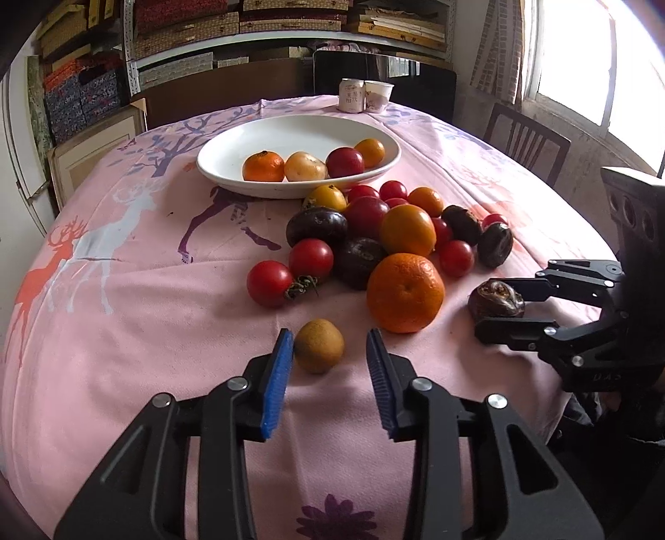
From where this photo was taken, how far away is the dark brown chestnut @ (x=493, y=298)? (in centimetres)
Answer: 14.0 centimetres.
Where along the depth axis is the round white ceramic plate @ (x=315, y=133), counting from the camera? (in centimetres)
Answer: 37.0 centimetres.
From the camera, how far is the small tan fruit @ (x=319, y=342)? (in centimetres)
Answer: 12.1 centimetres.
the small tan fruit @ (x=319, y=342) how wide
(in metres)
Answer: 0.025 metres.
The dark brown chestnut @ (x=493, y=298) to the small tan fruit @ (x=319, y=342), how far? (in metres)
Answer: 0.113 metres.
